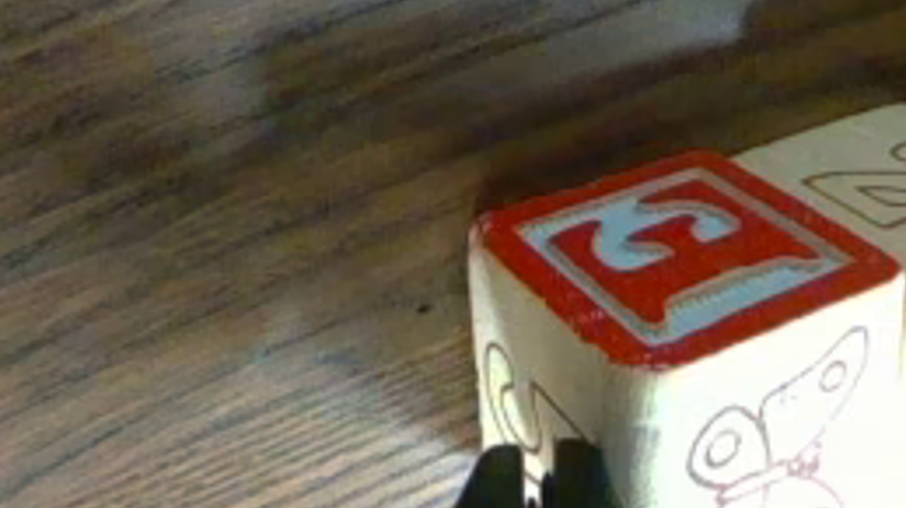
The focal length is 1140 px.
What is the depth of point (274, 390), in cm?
10.7
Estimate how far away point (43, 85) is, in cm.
8.8
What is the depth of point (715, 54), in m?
0.120
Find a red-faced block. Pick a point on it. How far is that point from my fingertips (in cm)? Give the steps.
Where the fingertips would meet: pixel (537, 503), depth ≈ 9.5 cm
Red-faced block: pixel (690, 310), depth ≈ 9.4 cm
Ahead = object depth − fingertip depth = 9.4 − 9.5 = -0.1 cm
Right of the fingertips ≈ 1.3 cm
Down from the fingertips ≈ -1.6 cm
Straight-line distance = √(ahead² + right² + down²) = √((-0.1)² + 1.3² + (-1.6)²) = 2.1 cm
